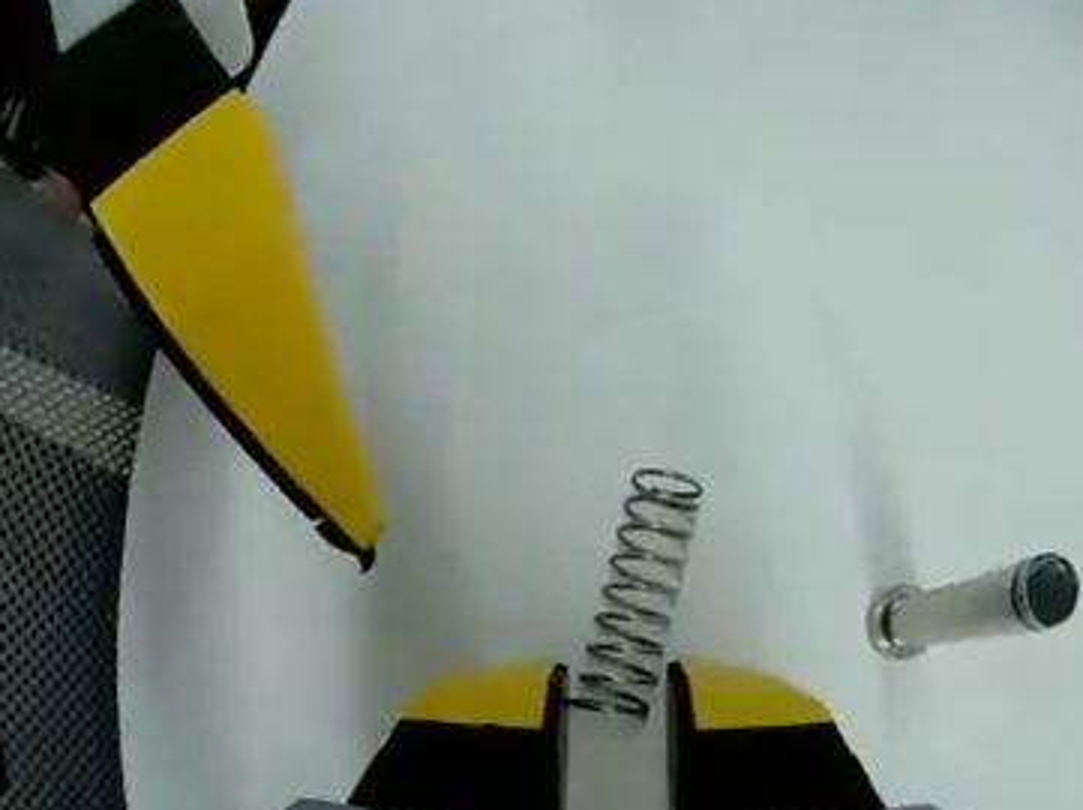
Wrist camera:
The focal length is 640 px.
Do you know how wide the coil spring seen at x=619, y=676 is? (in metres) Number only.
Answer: 0.015
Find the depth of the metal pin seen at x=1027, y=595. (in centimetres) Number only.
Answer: 7.2
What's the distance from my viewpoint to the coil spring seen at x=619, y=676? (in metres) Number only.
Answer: 0.120
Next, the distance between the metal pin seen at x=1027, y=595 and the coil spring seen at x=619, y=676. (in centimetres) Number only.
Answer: 8.0
